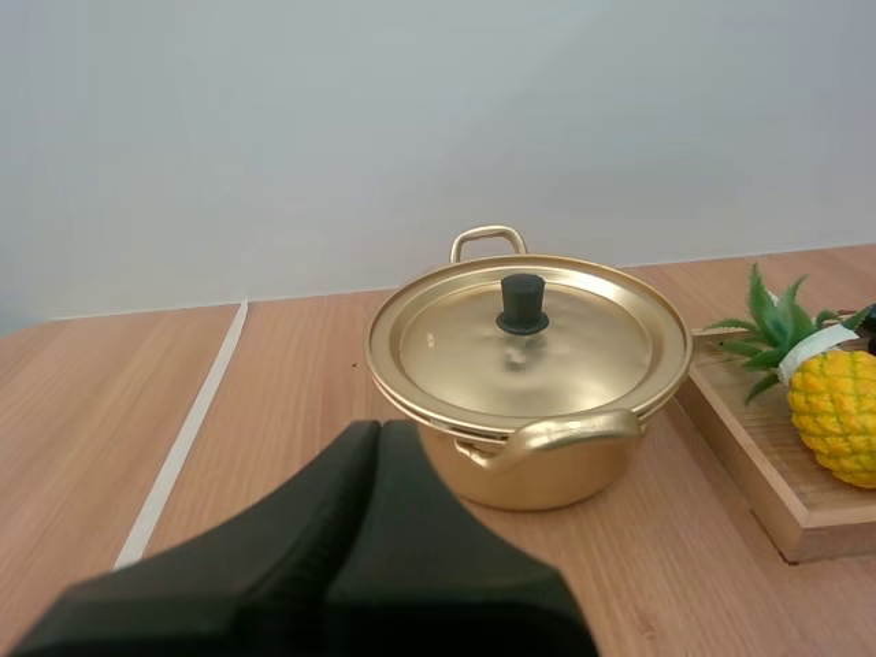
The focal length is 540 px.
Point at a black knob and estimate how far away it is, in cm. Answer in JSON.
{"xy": [522, 303], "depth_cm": 27.4}
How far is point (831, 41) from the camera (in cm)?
41.4
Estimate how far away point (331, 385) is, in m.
0.378
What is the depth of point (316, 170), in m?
0.433
